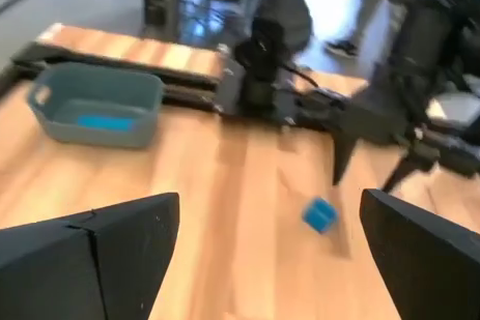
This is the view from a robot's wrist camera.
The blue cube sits 15.4 inches from the camera.
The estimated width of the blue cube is 1.3 inches.
